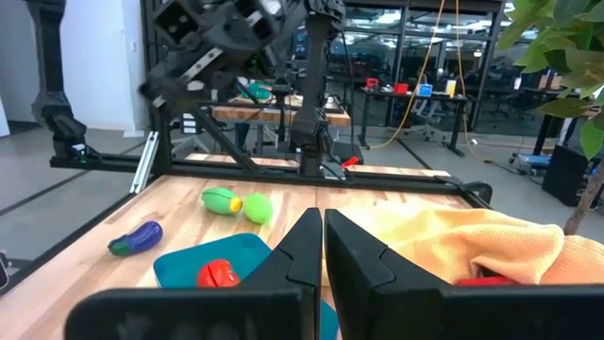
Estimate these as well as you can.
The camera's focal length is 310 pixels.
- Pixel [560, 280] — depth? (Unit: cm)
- 25.4 cm
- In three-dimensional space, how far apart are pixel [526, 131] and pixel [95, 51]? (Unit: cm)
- 606.2 cm
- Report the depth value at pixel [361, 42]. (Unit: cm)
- 439.0 cm
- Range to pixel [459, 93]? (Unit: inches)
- 172.1 in
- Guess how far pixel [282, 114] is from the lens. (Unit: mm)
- 1732 mm
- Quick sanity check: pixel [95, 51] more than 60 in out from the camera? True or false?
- true
